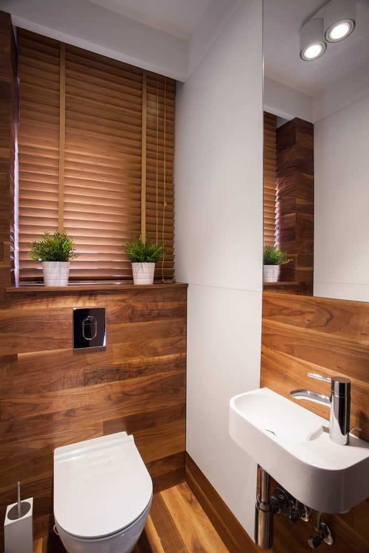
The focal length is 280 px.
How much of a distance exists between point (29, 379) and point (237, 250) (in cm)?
123

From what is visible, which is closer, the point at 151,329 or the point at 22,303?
the point at 22,303

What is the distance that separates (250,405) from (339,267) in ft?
1.97

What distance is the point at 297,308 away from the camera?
1.05m

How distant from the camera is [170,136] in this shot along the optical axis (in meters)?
2.00

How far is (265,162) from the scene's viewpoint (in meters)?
1.18

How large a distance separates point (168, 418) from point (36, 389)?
0.80 m

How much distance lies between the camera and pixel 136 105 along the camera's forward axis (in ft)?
6.16

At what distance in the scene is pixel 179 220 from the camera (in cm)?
195

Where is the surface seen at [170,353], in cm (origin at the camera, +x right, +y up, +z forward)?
(-9, -49, 178)

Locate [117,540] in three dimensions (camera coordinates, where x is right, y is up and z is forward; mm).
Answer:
(-241, -952, 1013)

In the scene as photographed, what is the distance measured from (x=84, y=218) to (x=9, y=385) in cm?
99

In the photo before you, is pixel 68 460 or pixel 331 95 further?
pixel 68 460

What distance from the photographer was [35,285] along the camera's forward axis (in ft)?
4.83

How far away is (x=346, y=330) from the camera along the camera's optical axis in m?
0.88

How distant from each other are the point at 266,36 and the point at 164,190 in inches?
41.1

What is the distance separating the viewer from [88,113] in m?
1.74

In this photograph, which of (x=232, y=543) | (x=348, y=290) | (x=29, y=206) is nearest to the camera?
(x=348, y=290)

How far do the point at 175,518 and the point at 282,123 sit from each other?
2.02 meters

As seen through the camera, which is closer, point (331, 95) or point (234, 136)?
point (331, 95)

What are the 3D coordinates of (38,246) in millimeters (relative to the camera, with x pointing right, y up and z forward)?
(-762, 154, 1465)

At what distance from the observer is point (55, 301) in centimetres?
146

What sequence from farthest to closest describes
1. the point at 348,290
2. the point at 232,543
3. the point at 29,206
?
the point at 29,206 → the point at 232,543 → the point at 348,290
